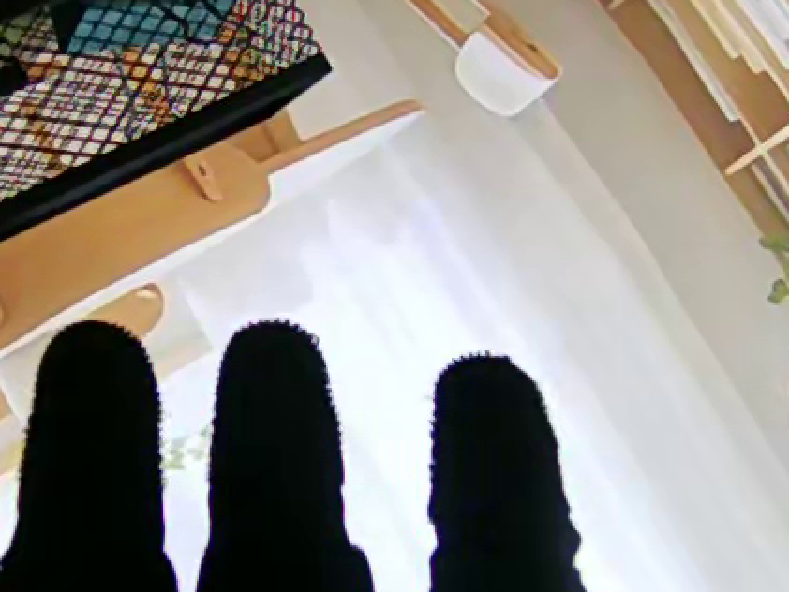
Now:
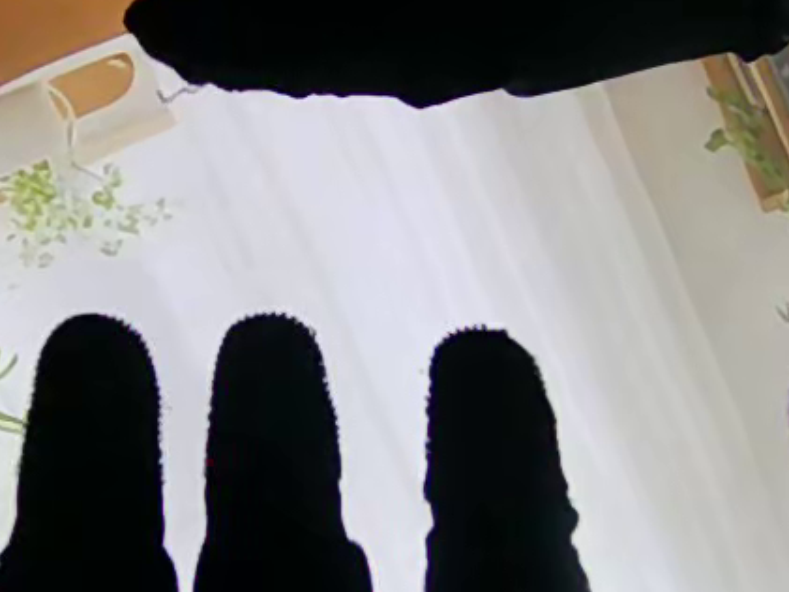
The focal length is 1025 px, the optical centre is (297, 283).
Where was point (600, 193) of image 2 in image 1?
[664, 364]
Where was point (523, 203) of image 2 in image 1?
[584, 384]
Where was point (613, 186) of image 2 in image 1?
[677, 354]
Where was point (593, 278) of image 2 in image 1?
[671, 455]
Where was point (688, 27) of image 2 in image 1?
moved
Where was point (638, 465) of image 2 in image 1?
out of view
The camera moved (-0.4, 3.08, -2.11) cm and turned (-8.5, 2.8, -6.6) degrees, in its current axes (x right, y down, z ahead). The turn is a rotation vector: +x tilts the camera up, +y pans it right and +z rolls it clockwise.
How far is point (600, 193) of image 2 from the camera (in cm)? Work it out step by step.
Same point in image 1: (664, 364)
Lens distortion: small
Without the rotation = (664, 364) rotated by (8.5, -2.8, 6.6) degrees = (604, 250)
Disparity in y = 250 - 193 = 57 px
Pixels from centre = 250 - 283 = -33 px
Depth = (focal length · move down - pixels from centre · move ahead) / disparity = (1025 · 3.08 - (-33) · (-2.11)) / 57 = (3157 - 69.63) / 57 = 3087.37 / 57 = 54.2 cm
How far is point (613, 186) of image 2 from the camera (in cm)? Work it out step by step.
Same point in image 1: (677, 354)
Lens distortion: small
Without the rotation = (677, 354) rotated by (8.5, -2.8, 6.6) degrees = (618, 242)
Disparity in y = 242 - 186 = 56 px
Pixels from centre = 242 - 283 = -41 px
Depth = (focal length · move down - pixels from centre · move ahead) / disparity = (1025 · 3.08 - (-41) · (-2.11)) / 56 = (3157 - 86.51) / 56 = 3070.49 / 56 = 54.8 cm
